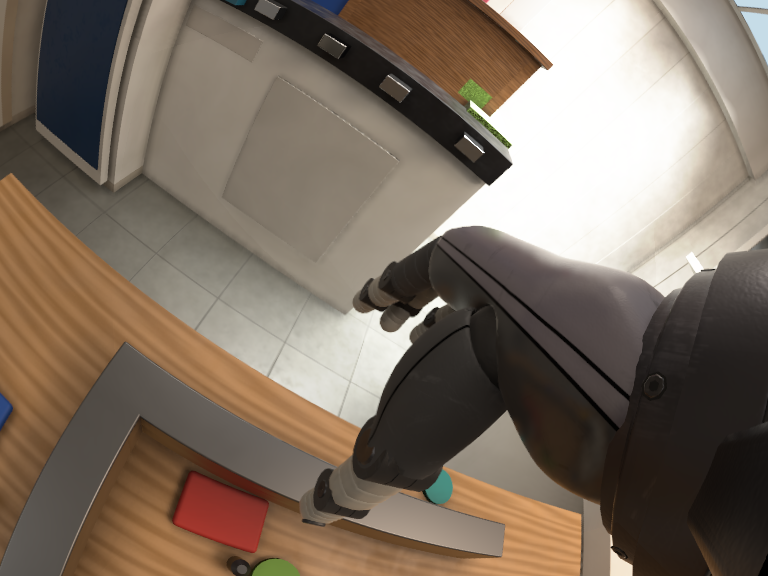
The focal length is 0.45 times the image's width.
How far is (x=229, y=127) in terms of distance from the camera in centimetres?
101.0

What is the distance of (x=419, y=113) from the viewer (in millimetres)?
844

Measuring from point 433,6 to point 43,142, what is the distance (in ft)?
5.56

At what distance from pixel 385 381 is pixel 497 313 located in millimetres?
1414

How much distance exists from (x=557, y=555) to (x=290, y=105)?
124.8 cm

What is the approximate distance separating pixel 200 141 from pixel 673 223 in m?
2.73

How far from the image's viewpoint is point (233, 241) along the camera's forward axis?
1344 mm

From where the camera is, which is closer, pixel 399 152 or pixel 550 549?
pixel 550 549

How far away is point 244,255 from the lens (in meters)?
1.34

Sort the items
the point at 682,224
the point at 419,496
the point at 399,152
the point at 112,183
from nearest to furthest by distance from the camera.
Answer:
the point at 419,496, the point at 399,152, the point at 112,183, the point at 682,224

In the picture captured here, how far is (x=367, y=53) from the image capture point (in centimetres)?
75.8

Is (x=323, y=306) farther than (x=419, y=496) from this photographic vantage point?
Yes

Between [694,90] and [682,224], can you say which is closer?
[694,90]

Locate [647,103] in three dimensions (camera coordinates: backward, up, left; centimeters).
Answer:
(-135.5, 104.0, -148.6)

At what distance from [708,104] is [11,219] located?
2702 millimetres

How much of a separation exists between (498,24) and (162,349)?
1.15 meters

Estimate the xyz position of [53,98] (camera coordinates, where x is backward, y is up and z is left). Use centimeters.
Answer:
(-73.5, 71.9, 125.4)

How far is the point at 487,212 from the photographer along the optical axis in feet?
6.88

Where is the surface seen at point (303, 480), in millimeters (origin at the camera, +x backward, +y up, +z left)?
(-222, -141, 59)

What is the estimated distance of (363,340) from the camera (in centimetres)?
148.5

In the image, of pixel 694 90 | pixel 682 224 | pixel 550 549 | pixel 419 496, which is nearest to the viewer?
pixel 419 496

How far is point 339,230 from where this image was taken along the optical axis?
119.8 centimetres

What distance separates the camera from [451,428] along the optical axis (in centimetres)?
7.6
